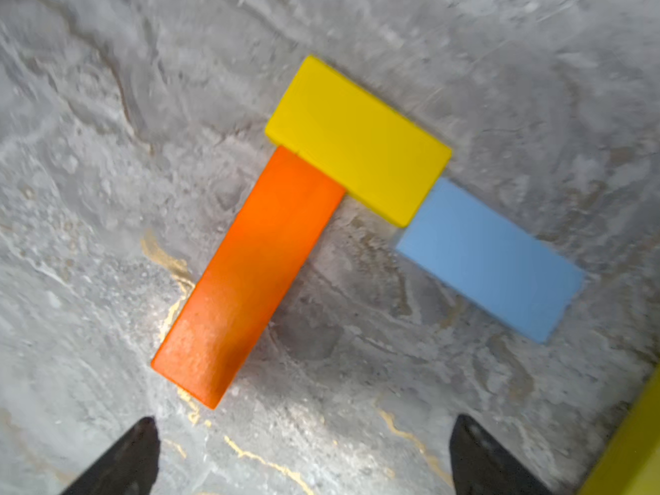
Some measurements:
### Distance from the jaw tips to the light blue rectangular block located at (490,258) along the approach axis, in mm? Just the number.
41

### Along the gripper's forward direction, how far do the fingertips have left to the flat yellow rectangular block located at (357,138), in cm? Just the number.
5.9

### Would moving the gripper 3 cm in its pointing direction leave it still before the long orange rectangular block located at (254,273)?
yes

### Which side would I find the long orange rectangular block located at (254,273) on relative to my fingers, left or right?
left

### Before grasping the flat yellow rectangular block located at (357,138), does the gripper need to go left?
no

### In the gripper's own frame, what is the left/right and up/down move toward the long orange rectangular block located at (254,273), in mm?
21 to the left and 25 up

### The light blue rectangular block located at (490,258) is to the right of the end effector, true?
yes

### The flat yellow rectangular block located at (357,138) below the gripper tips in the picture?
no

